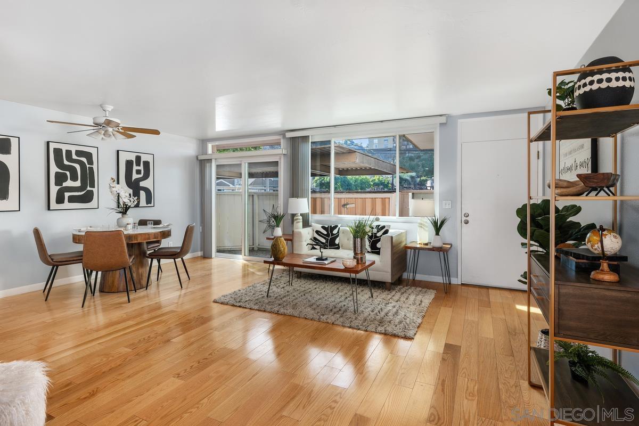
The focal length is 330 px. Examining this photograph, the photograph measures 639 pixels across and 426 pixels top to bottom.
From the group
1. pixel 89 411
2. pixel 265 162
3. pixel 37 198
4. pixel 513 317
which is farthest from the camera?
pixel 265 162

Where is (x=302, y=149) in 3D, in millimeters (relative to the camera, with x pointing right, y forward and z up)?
(-287, 5641, 1090)

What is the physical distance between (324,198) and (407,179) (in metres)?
1.45

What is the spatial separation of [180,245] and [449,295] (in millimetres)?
4849

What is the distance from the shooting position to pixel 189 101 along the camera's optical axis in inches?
157

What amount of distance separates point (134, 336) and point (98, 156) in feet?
10.8

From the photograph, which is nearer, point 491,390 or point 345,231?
point 491,390

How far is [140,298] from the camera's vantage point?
3979 mm

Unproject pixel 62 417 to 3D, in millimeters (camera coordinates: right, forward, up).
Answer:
(-1415, 1814, -1128)

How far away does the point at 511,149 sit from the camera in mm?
4281

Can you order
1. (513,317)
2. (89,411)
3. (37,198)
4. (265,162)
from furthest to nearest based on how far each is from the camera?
(265,162) → (37,198) → (513,317) → (89,411)

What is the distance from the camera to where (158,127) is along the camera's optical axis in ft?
18.2

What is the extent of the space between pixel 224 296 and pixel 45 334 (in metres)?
1.67

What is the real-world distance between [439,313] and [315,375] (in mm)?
1772

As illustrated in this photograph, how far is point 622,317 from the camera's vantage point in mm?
1351

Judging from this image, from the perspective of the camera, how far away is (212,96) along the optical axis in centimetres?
381

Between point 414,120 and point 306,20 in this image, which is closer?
point 306,20

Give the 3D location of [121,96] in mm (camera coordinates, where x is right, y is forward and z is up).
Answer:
(-2284, 3803, 1343)

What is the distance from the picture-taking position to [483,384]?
2137 mm

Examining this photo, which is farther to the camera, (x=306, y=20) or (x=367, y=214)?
(x=367, y=214)

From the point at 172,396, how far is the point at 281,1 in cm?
248

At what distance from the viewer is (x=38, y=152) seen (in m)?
4.31

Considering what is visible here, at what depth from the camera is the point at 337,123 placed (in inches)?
204
